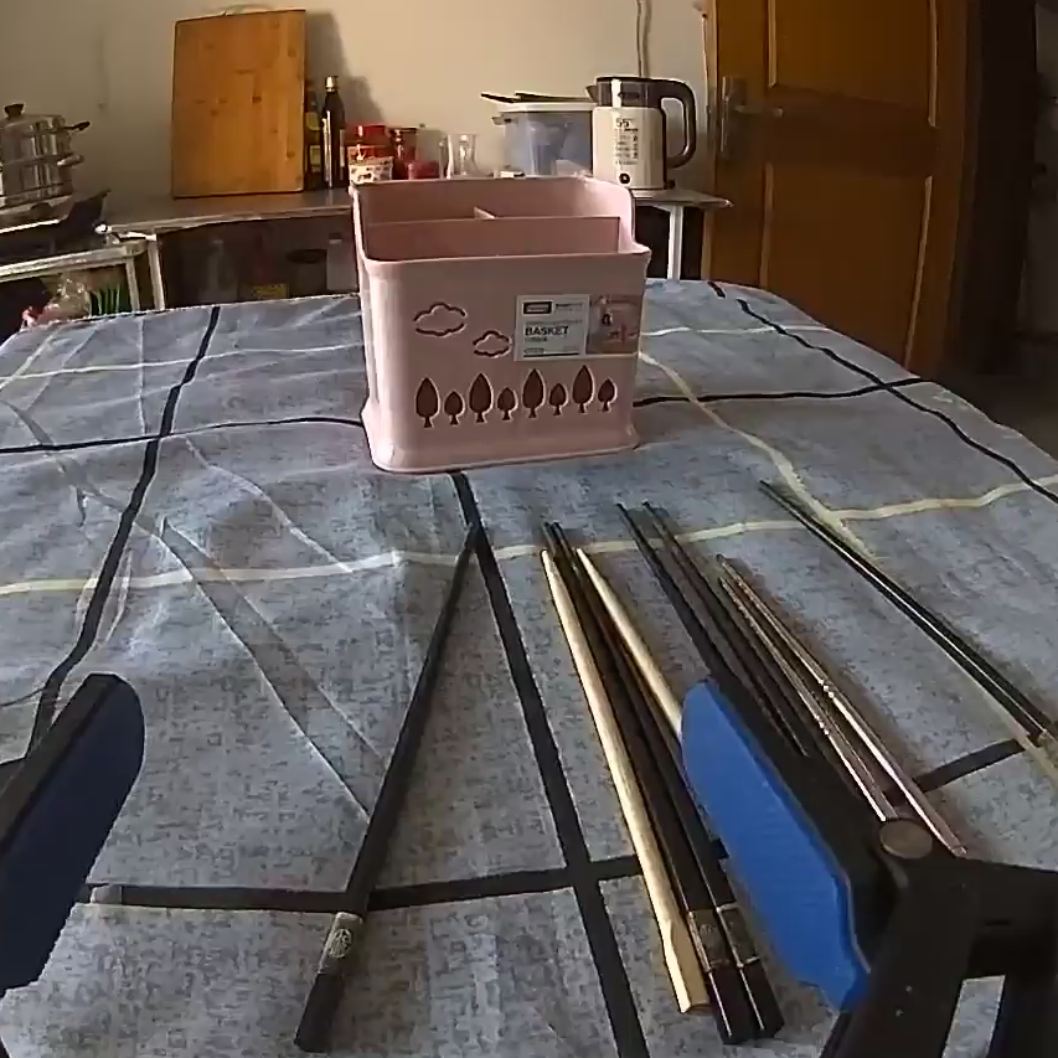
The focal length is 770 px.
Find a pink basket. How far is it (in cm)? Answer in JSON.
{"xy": [502, 295], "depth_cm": 36.3}
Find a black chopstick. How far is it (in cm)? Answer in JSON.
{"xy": [345, 934], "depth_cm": 16.1}
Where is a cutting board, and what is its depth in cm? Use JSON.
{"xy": [241, 66], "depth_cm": 151.6}
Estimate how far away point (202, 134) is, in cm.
156.5
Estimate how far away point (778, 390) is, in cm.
47.3
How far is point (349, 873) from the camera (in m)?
0.181
